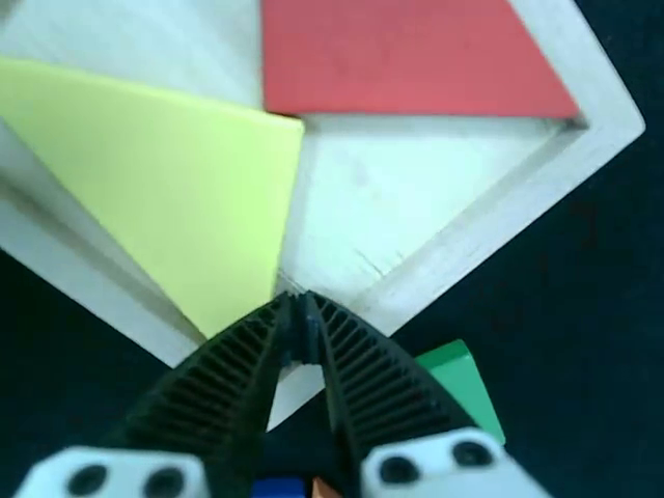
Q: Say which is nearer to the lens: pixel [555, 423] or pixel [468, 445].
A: pixel [468, 445]
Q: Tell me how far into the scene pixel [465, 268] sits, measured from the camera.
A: 134 millimetres
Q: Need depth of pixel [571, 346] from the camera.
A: 149 millimetres
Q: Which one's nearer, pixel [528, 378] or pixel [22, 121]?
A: pixel [22, 121]
